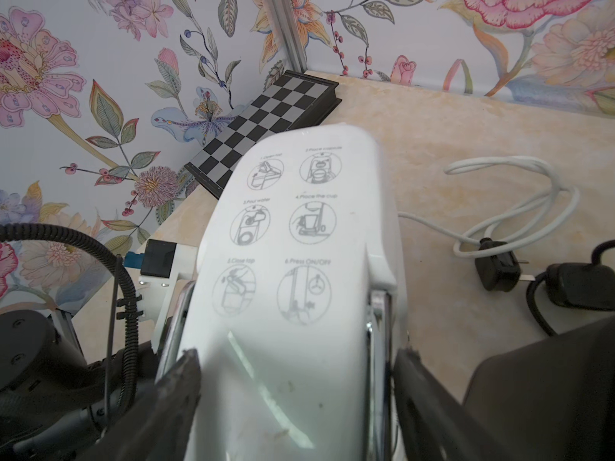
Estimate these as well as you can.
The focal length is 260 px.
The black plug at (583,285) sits 296 mm from the gripper's fingertips.
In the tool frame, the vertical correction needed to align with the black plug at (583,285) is 66 mm down.
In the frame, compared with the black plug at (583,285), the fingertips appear lower.
